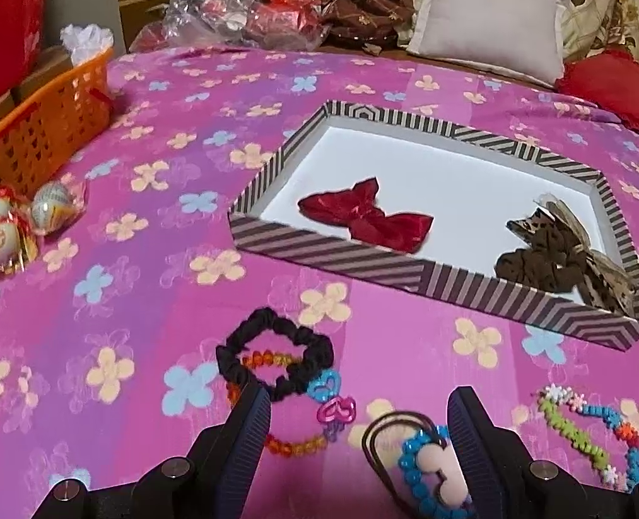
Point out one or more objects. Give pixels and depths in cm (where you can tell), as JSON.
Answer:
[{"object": "red scrunchie", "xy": [368, 214], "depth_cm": 29.5}, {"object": "brown scrunchie", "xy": [556, 259], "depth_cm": 26.5}, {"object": "pink flowered bedspread", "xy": [65, 345], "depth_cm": 24.1}, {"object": "blue bead bracelet", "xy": [416, 477]}, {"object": "dark hair tie", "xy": [385, 425]}, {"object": "black scrunchie", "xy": [274, 350], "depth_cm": 23.9}]

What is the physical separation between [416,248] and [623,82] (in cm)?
80.4

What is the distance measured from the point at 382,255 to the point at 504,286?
8.3cm

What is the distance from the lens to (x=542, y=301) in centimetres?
22.5

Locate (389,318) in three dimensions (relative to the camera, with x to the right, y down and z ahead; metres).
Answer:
(0.047, 0.040, 0.256)

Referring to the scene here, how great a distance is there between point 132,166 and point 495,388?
424 mm

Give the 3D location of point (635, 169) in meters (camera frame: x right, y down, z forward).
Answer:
(0.479, -0.157, 0.444)

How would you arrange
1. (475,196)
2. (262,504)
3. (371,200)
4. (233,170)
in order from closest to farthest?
(262,504) → (371,200) → (475,196) → (233,170)

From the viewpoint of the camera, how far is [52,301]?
10.64 inches

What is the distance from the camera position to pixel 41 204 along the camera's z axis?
1.005 feet

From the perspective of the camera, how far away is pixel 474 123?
0.468 m

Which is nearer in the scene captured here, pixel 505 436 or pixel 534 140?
pixel 505 436

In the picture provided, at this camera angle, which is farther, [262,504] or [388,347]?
[388,347]

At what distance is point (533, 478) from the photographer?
6.4 centimetres

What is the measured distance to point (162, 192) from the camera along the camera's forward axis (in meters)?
0.366

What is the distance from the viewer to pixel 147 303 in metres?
0.268

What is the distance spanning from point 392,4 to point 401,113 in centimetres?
62.0

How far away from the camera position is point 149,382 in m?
0.223
